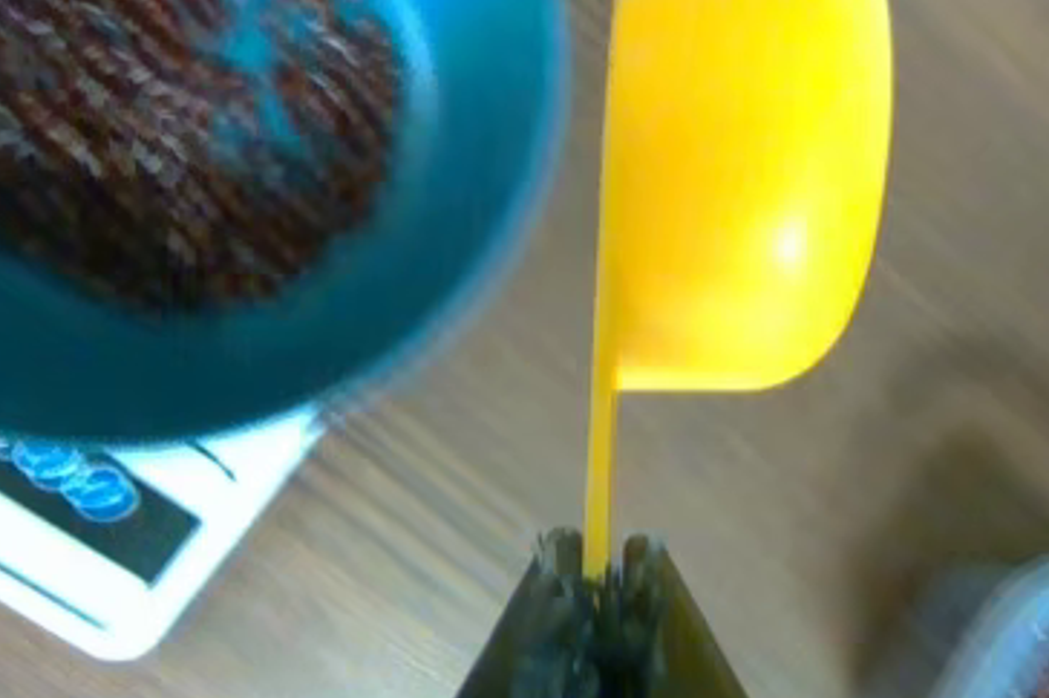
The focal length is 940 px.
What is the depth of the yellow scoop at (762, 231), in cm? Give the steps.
Actual size ≈ 3.1 cm
Edge pixels: (601, 220), (874, 239)
Apparent size = √((874 − 601)² + (239 − 220)²) = 274 px
Distance = focal length × actual size ÷ apparent size = 940 × 3.1 ÷ 274 = 10.6 cm
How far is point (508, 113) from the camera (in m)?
0.22
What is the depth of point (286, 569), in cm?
28.4
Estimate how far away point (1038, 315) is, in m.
0.37
